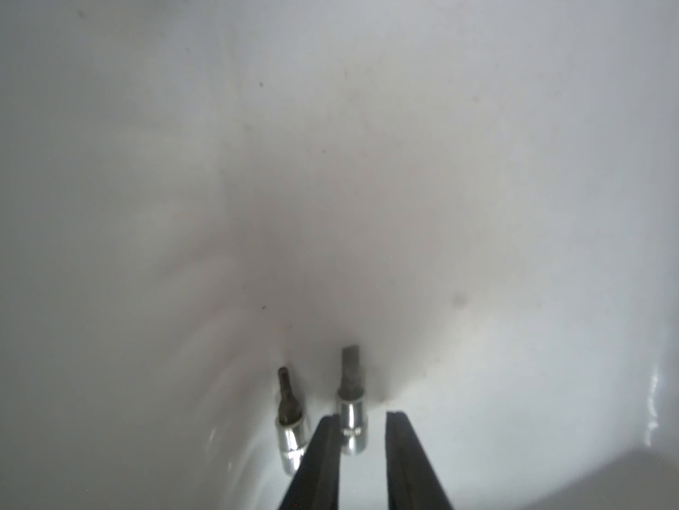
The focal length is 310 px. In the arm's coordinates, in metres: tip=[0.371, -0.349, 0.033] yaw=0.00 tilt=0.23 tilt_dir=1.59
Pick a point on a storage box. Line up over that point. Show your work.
Storage box: at (361, 155)
Where the gripper would land: (368, 393)
Offset right in the image ≈ -0.001 m
Offset up in the image ≈ 0.074 m
Image right, in the arm's axes = (cos(yaw), sin(yaw)) = (cos(0.00), sin(0.00)) = (1.000, 0.000)
Image up, in the arm's axes = (-sin(yaw), cos(yaw)) = (0.000, 1.000)
Move = offset right × image right + offset up × image up = -0.001 × (1.000, 0.000) + 0.074 × (0.000, 1.000) = (-0.001, 0.074) m
New position = tip + move = (0.371, -0.349) + (-0.001, 0.074) = (0.370, -0.275) m
Distance to move = √((-0.001)² + 0.074²) = 0.074 m
Already lined up (within 0.02 m)? 0.074 ≥ 0.02, so no
